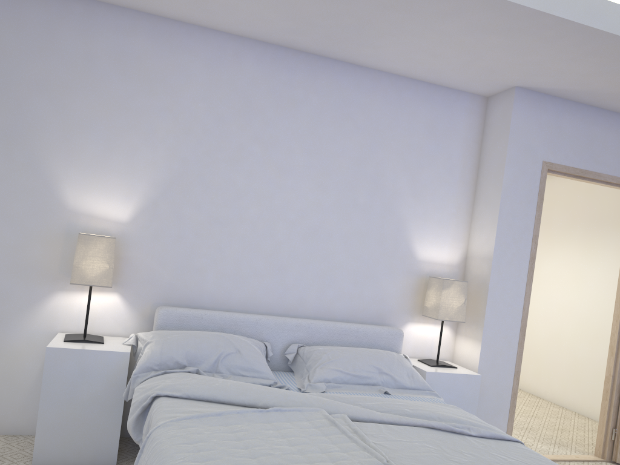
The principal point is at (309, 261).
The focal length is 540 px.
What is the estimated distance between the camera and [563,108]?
366 cm

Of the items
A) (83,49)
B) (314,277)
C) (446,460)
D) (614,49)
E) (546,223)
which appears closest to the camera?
(446,460)

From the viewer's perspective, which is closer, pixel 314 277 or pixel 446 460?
pixel 446 460

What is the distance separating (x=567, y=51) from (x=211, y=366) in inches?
101

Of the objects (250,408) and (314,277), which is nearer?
(250,408)

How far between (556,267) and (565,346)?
86 cm

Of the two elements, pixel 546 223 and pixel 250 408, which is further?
pixel 546 223

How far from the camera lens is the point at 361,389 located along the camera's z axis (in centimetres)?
303

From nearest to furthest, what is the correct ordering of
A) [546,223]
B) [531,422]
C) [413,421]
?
1. [413,421]
2. [531,422]
3. [546,223]

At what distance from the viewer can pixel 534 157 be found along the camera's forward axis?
3.61 metres

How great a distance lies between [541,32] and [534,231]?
1.36 meters

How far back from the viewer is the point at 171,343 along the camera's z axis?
2795mm

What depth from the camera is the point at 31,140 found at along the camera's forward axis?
2979 mm

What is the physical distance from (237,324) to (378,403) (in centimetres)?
104

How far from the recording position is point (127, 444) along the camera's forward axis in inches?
122

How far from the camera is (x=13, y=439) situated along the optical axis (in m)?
2.96

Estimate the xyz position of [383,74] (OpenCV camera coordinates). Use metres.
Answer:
(0.49, -1.25, 3.58)

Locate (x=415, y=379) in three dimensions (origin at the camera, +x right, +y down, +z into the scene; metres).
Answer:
(0.62, 0.70, 3.15)

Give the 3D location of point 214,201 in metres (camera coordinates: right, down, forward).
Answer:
(-0.59, -0.37, 3.29)

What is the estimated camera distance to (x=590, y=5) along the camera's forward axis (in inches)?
102

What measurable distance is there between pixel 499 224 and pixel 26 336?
9.77 ft

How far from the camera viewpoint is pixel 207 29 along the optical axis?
3.23 m

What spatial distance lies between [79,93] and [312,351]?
6.55 ft
